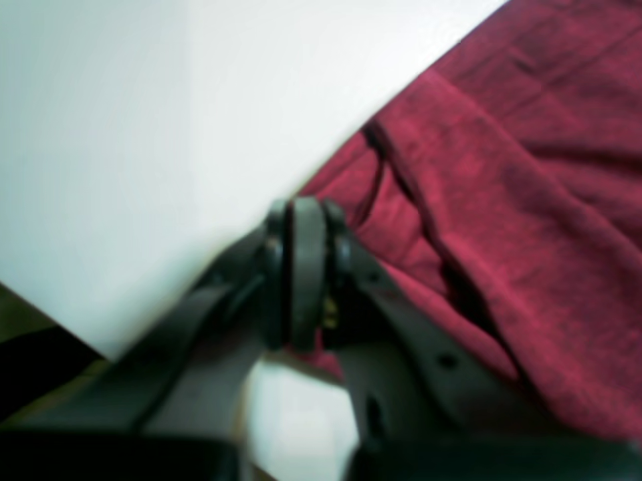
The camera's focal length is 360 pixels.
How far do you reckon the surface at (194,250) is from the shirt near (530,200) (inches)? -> 5.3 in
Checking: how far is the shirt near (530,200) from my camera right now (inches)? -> 5.8 in
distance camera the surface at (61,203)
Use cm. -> 14.7 cm
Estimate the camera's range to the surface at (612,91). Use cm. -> 14.4 cm
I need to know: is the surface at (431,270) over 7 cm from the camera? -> yes
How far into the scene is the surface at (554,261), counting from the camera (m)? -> 0.148 m
